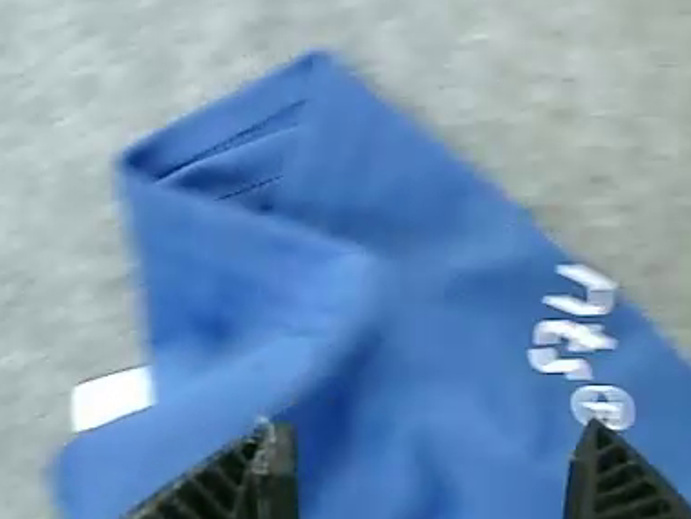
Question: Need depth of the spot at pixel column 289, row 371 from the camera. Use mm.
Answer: Around 208 millimetres.

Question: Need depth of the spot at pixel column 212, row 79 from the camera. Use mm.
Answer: Around 226 millimetres.

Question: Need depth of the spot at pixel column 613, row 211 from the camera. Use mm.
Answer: Around 234 millimetres.

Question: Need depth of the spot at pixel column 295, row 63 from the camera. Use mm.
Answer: Around 227 millimetres.

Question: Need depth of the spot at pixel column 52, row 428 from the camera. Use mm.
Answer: Around 219 millimetres.

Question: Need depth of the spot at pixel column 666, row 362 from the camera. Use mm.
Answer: Around 229 millimetres.

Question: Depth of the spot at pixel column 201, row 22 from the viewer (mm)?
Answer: Around 226 millimetres.

